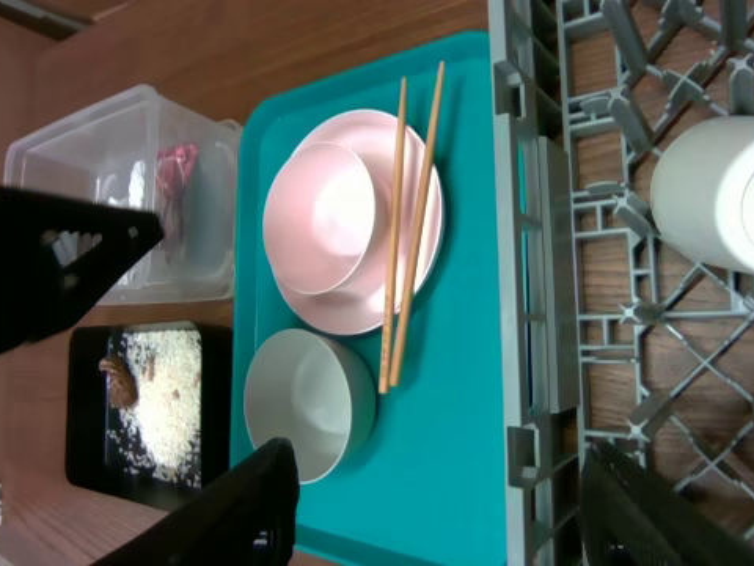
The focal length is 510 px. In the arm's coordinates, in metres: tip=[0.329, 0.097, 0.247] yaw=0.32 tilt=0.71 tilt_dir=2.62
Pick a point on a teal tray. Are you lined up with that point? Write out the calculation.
Teal tray: pixel (404, 508)
Spot straight below the gripper: (642, 368)
Gap right in the image ≈ -0.179 m
Gap up in the image ≈ -0.118 m
Image right, in the arm's axes = (cos(yaw), sin(yaw)) = (cos(0.32), sin(0.32)) = (0.949, 0.315)
Image up, in the arm's axes = (-sin(yaw), cos(yaw)) = (-0.315, 0.949)
Move = gap right × image right + gap up × image up = -0.179 × (0.949, 0.315) + (-0.118) × (-0.315, 0.949) = (-0.133, -0.168) m
New position = tip + move = (0.329, 0.097) + (-0.133, -0.168) = (0.196, -0.071) m
Distance to move = √((-0.133)² + (-0.168)²) = 0.214 m
Lined up (within 0.02 m)? 0.214 ≥ 0.02, so no
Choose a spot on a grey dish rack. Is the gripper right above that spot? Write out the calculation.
Grey dish rack: pixel (547, 117)
Spot straight below the gripper: (642, 368)
Gap right in the image ≈ -0.049 m
Gap up in the image ≈ 0.155 m
Image right, in the arm's axes = (cos(yaw), sin(yaw)) = (cos(0.32), sin(0.32)) = (0.949, 0.315)
Image up, in the arm's axes = (-sin(yaw), cos(yaw)) = (-0.315, 0.949)
Move = gap right × image right + gap up × image up = -0.049 × (0.949, 0.315) + 0.155 × (-0.315, 0.949) = (-0.095, 0.132) m
New position = tip + move = (0.329, 0.097) + (-0.095, 0.132) = (0.234, 0.229) m
Distance to move = √((-0.095)² + 0.132²) = 0.163 m
Lined up (within 0.02 m)? 0.163 ≥ 0.02, so no
